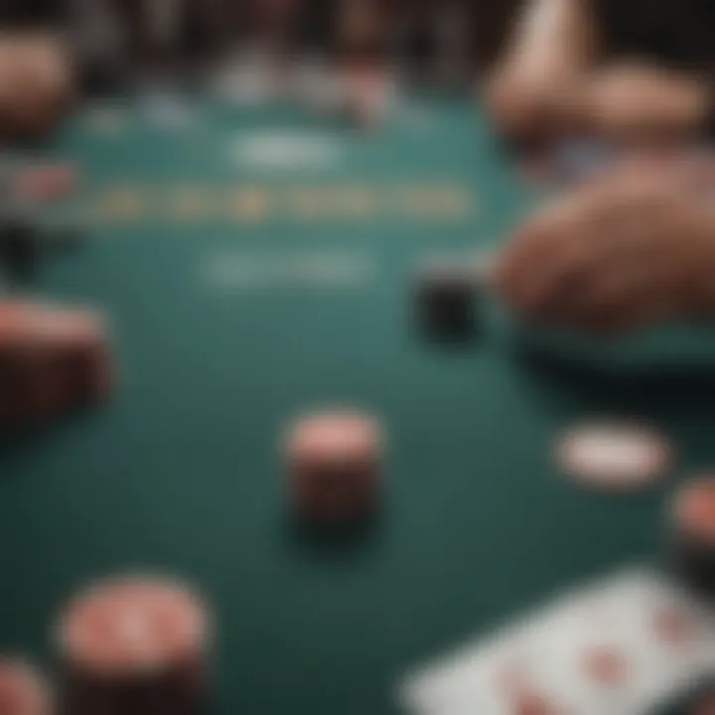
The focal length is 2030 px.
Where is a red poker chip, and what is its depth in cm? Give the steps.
Position in the image: (133, 628)
Endpoints: (58, 636), (209, 620)
Size in the image = sqrt((209 - 58)^2 + (636 - 620)^2) = 152 px
True size: about 4.0 cm
Distance from the camera = focal length * true size / size in the image = 2030 * 4.0 / 152 = 53.4 cm
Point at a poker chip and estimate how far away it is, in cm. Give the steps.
Position in the image: (614, 455)
Endpoints: (556, 452), (670, 457)
Size in the image = sqrt((670 - 556)^2 + (457 - 452)^2) = 114 px
True size: about 3.8 cm
Distance from the camera = focal length * true size / size in the image = 2030 * 3.8 / 114 = 67.7 cm
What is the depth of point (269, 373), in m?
0.755
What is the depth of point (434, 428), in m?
0.700
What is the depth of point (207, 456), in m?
0.678
